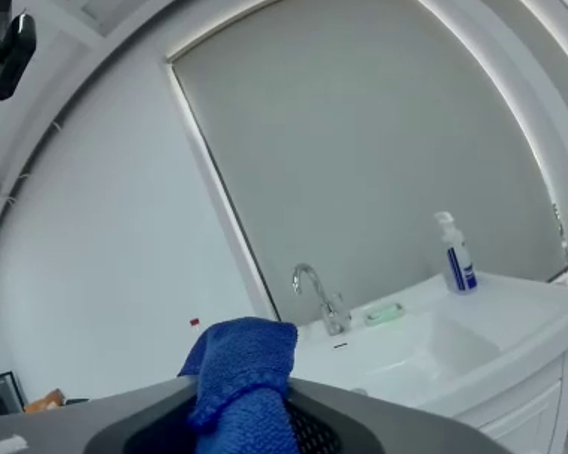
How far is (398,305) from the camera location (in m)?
0.647

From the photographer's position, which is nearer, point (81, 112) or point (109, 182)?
point (109, 182)

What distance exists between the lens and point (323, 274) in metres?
0.954

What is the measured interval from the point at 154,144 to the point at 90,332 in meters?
1.222

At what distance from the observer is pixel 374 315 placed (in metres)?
0.653

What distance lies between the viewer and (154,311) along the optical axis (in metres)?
0.915

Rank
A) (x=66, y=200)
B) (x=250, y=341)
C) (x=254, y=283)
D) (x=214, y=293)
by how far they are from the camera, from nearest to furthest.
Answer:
(x=250, y=341), (x=214, y=293), (x=254, y=283), (x=66, y=200)

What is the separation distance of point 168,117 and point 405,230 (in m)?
1.215

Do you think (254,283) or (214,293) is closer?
(214,293)

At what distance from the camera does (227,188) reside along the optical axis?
3.486 feet

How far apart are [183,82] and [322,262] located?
1.286 m

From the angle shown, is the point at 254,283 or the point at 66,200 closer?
the point at 254,283

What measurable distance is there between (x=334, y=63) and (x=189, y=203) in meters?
0.979

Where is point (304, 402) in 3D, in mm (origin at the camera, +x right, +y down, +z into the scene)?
(10, 65, 71)

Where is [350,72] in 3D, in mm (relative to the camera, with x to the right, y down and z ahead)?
(338, -743, 1014)

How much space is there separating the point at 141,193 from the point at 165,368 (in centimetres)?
90.2

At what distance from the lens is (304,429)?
2.57 inches

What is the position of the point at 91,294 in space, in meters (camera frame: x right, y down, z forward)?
(-1.139, 0.383, 1.006)

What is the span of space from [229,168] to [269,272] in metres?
0.537

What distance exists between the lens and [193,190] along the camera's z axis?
93.6 cm

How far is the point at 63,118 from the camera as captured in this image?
1201 mm

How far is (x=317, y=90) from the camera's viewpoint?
103.1 cm

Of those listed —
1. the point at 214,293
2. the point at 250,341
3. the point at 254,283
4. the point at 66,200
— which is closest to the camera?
the point at 250,341
